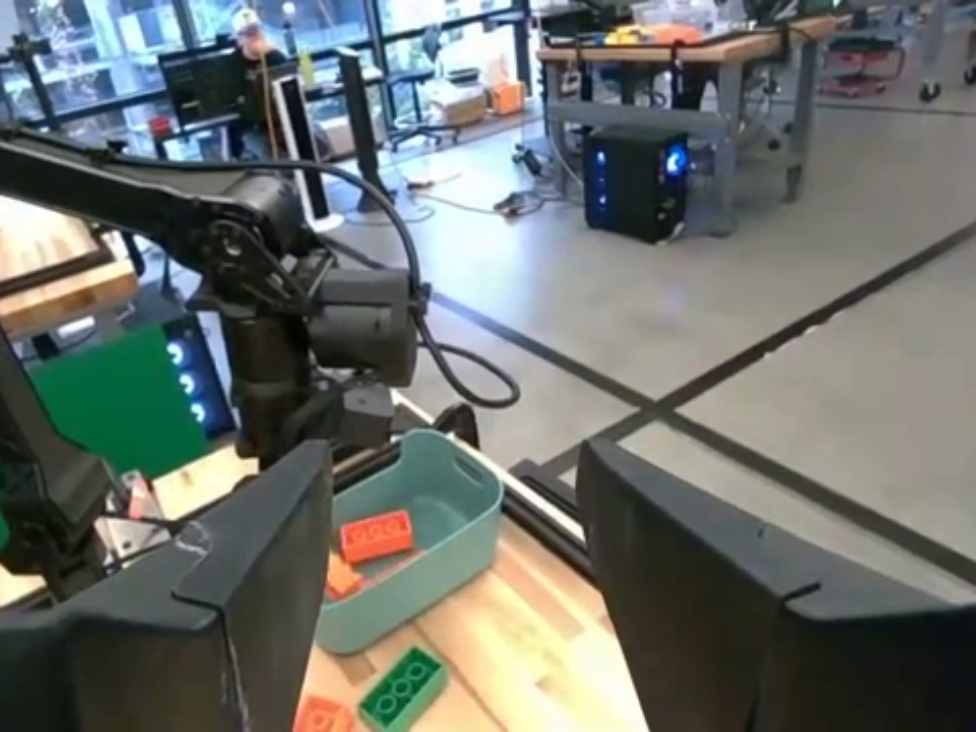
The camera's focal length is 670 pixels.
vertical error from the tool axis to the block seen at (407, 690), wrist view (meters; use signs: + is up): -0.339
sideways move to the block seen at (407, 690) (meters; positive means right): -0.012
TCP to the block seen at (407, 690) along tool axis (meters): 0.271
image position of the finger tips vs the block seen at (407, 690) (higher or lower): higher
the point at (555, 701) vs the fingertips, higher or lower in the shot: lower
